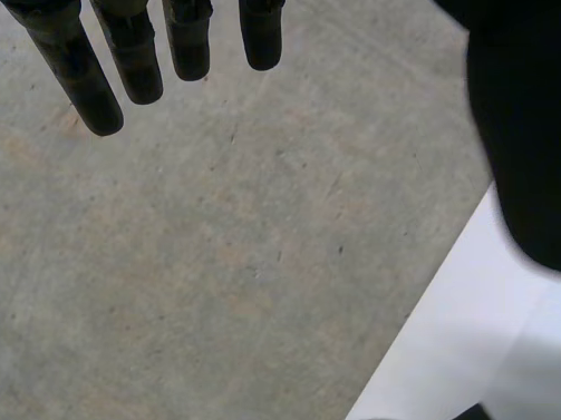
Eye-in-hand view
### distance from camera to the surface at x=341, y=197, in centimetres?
The surface at x=341, y=197 sits about 46.7 cm away.

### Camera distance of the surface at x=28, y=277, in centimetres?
Somewhere near 43.6 cm.

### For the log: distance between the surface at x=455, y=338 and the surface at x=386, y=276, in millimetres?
About 120 mm apart.

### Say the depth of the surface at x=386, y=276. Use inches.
Approximately 18.3 in.

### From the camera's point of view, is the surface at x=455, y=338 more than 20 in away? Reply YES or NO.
NO.

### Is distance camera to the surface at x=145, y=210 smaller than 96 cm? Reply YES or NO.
YES.

